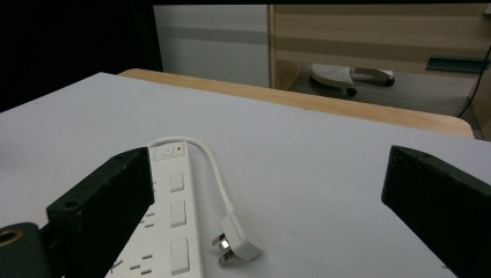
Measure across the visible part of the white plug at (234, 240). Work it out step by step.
Actual size ≈ 3.5 cm
Endpoints: (225, 216), (241, 257)
Size in pixels = sqrt((241 - 225)^2 + (257 - 216)^2) = 44 px
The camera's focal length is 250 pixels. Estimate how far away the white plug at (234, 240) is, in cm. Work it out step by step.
Depth = focal length * actual size / size in pixels = 250 * 3.5 / 44 = 19.9 cm
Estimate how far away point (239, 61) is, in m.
1.59
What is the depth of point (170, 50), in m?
1.73
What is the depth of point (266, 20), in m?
1.40
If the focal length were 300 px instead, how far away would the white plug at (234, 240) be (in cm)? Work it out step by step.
Depth = focal length * actual size / size in pixels = 300 * 3.5 / 44 = 23.9 cm
